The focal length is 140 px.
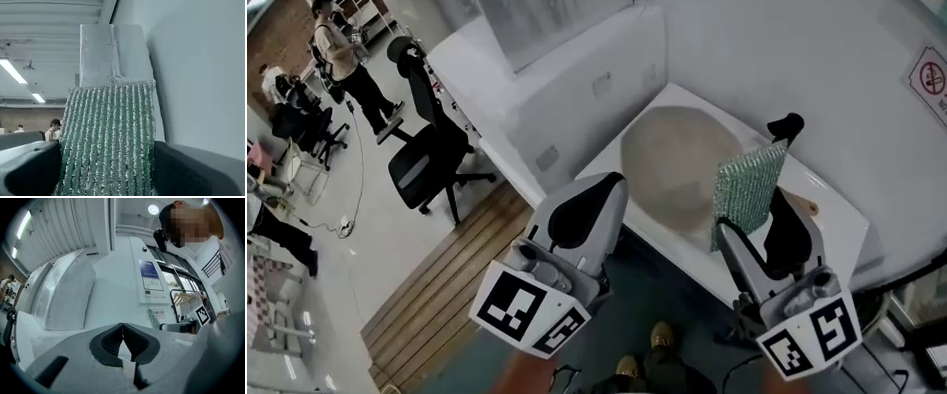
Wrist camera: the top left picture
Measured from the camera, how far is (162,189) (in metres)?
0.080

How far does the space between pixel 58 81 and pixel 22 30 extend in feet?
6.714

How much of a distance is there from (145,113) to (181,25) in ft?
2.041

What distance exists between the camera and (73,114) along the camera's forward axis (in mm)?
111

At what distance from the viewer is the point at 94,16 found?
5.638 feet

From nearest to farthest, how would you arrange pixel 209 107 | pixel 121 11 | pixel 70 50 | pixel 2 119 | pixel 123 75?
pixel 209 107 < pixel 123 75 < pixel 121 11 < pixel 70 50 < pixel 2 119

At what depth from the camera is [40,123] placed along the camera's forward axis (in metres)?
4.975

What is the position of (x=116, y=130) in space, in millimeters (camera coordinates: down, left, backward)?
(23, 4, -103)

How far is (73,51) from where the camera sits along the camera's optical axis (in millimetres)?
2455

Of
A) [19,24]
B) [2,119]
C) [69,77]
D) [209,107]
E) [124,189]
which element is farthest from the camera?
[2,119]

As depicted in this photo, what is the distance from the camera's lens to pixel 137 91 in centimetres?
11.3

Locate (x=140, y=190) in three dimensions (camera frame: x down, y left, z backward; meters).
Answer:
(0.056, -0.011, -0.083)

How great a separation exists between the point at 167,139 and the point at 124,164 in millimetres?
681

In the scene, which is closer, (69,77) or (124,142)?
(124,142)

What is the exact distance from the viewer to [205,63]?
1.599ft

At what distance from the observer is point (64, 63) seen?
285.8 cm

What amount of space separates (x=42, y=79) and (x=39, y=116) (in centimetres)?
227.1

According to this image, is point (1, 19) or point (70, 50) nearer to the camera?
point (1, 19)

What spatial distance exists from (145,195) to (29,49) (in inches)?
110.88

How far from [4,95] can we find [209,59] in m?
6.258

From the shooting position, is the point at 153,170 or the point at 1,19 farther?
the point at 1,19

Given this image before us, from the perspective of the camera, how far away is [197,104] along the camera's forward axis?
1.765 ft

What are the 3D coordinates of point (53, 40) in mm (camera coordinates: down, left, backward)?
(-921, 1133, -2055)
